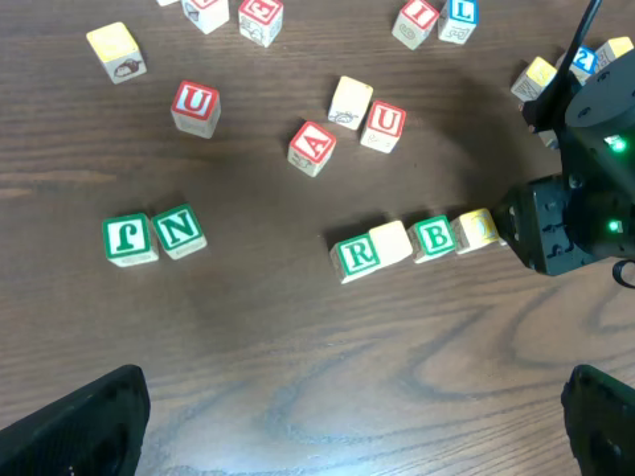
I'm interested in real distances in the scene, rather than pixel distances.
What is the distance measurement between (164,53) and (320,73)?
141mm

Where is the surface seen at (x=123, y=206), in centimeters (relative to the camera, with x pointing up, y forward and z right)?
(2.5, 35.6, -15.4)

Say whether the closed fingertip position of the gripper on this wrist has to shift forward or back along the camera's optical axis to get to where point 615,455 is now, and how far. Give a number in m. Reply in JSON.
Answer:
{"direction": "back", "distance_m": 0.024}

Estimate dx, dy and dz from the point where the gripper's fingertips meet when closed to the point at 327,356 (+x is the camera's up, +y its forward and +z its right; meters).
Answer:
(-0.061, 0.251, 0.002)

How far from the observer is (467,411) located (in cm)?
34.9

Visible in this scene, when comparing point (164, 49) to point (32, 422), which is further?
point (164, 49)

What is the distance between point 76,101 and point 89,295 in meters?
0.164

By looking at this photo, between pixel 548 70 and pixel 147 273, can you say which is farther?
pixel 548 70

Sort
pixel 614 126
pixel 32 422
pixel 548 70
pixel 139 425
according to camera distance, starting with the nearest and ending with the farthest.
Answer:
pixel 32 422 < pixel 139 425 < pixel 614 126 < pixel 548 70

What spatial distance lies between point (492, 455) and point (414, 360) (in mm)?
101

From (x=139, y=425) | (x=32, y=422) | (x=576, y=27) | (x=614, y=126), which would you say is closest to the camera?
(x=32, y=422)

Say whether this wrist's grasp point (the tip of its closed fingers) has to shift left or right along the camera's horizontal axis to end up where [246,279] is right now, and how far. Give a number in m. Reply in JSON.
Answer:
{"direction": "left", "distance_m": 0.063}

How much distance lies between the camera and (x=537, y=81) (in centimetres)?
41.0

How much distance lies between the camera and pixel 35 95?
0.369 metres

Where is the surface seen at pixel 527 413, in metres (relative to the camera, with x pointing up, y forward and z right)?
(-0.151, 0.355, 0.181)

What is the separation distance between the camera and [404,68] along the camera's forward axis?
0.426 metres

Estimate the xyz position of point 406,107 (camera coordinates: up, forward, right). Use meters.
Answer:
(0.128, 0.415, 0.088)

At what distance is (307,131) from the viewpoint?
360 millimetres

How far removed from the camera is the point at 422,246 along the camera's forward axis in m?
0.349

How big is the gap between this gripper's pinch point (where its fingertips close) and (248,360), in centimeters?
25.8

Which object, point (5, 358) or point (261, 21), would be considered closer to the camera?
point (5, 358)

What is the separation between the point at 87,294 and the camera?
336 mm

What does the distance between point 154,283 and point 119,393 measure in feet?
0.881

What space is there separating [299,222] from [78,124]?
0.649 feet

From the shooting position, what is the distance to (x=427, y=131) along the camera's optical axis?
412mm

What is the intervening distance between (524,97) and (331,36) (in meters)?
0.210

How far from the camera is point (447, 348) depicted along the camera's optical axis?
0.361m
